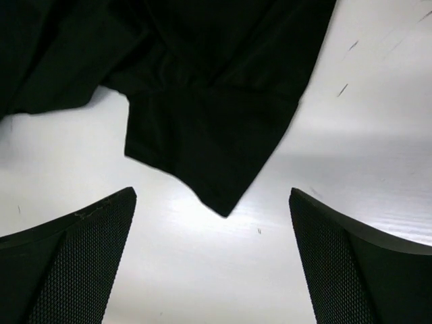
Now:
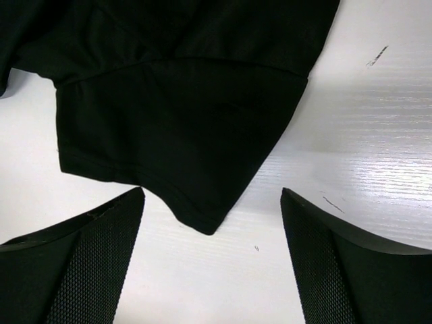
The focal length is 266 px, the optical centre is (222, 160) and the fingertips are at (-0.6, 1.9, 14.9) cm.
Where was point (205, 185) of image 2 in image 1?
[224, 175]
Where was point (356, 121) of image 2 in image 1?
[330, 134]
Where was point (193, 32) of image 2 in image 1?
[228, 70]
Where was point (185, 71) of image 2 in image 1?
[220, 94]
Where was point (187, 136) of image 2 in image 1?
[215, 139]
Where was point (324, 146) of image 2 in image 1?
[308, 151]
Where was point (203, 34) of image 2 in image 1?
[234, 71]
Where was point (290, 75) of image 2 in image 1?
[287, 100]
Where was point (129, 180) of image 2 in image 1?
[169, 170]
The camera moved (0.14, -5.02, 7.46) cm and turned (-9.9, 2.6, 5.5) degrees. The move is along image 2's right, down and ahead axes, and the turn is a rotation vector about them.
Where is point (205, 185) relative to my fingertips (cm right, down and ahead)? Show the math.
Match in image 1: (224, 175)
Lens distortion: small
Without the rotation = (224, 175) rotated by (9.9, -2.6, -5.5) degrees = (211, 129)
Shift in y = 129 - 185 = -56 px
Pixels from centre = 129 - 160 = -31 px
Depth = (focal length * move down - pixels from centre * move ahead) / shift = (266 * (-5.02) - (-31) * 7.46) / (-56) = (-1335.32 - (-231.26)) / (-56) = -1104.06 / (-56) = 19.7 cm
Right of the camera = (x - centre x) * depth / focal length = (205 - 222) * 19.7 / 266 = -1.3 cm
Down from the camera = (y - centre y) * depth / focal length = (185 - 160) * 19.7 / 266 = 1.9 cm
Offset = (right, down, depth) - fingertips = (-1.3, 1.9, 19.7) - (-0.6, 1.9, 14.9) = (-0.7, 0.0, 4.8) cm
If I closed now, would that point be between the fingertips? no
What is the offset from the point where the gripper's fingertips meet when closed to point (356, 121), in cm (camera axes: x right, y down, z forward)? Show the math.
Match in image 1: (330, 134)
Lens distortion: small
Without the rotation = (330, 134) rotated by (9.9, -2.6, -5.5) degrees = (314, 77)
Shift in y = 77 - 121 = -44 px
Pixels from centre = 77 - 160 = -83 px
Depth = (focal length * move down - pixels from centre * move ahead) / shift = (266 * (-5.02) - (-83) * 7.46) / (-44) = (-1335.32 - (-619.18)) / (-44) = -716.14 / (-44) = 16.3 cm
Right of the camera = (x - centre x) * depth / focal length = (356 - 222) * 16.3 / 266 = 8.2 cm
Down from the camera = (y - centre y) * depth / focal length = (121 - 160) * 16.3 / 266 = -2.4 cm
Offset = (right, down, depth) - fingertips = (8.2, -2.4, 16.3) - (-0.6, 1.9, 14.9) = (8.8, -4.3, 1.4) cm
If I closed now, would that point be between the fingertips? no
